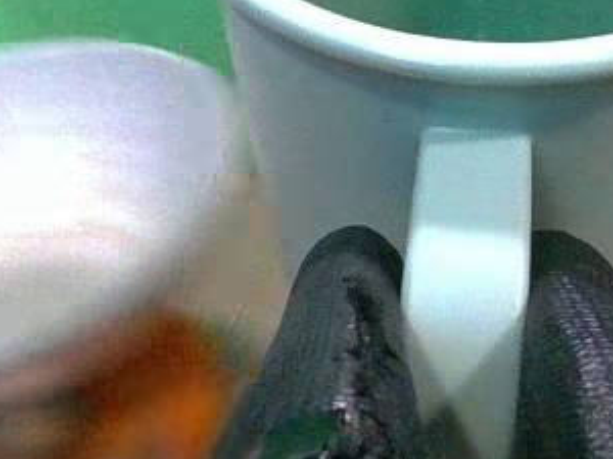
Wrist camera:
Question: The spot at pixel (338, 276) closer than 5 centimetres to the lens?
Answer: No

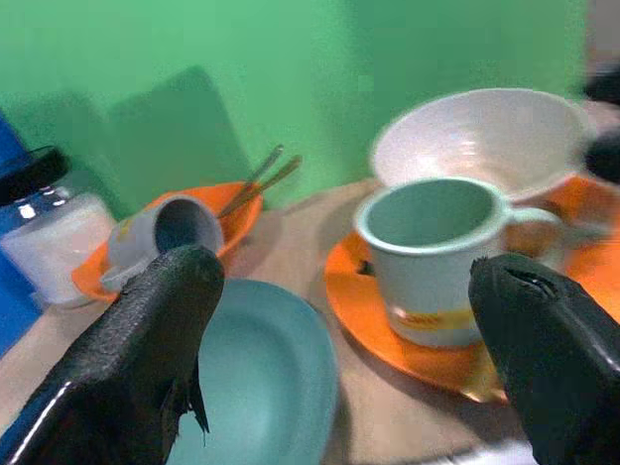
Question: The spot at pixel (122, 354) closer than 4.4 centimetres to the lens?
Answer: No

